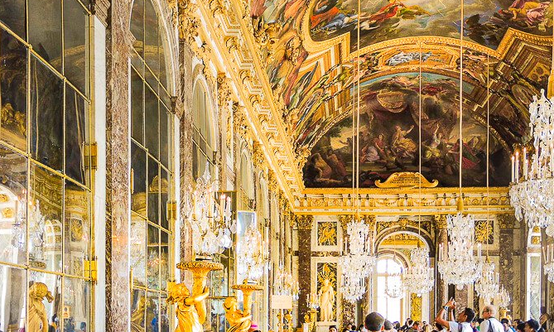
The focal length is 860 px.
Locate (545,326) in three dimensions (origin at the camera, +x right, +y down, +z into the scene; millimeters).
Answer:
(9527, 5705, 30427)

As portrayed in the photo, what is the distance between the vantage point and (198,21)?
13.0 meters

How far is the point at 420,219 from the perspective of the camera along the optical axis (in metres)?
36.7

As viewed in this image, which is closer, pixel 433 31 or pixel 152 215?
pixel 152 215

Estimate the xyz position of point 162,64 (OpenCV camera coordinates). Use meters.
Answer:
(-1.48, -1.32, 11.17)

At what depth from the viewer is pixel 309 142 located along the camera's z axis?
3498 centimetres

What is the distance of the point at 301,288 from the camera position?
119 feet

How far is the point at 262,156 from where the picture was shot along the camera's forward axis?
78.8ft

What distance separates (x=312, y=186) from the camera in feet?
121

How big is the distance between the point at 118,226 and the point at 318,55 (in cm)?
1791

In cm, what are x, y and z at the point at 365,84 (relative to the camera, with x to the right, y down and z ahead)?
(338, -309, 3276)

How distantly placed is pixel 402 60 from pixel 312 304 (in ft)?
32.6

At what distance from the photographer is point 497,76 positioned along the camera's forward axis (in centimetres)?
2991

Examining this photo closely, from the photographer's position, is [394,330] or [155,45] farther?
[394,330]

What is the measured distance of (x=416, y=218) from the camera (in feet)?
120

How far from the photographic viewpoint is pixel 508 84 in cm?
3020

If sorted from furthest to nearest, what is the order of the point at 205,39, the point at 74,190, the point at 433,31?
the point at 433,31
the point at 205,39
the point at 74,190

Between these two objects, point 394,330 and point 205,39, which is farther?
point 394,330

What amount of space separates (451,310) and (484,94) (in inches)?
736

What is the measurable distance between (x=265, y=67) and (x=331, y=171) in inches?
665

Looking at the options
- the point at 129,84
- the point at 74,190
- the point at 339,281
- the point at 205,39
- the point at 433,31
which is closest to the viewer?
the point at 74,190

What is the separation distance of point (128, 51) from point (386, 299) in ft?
147

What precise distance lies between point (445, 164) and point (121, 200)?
95.3 feet
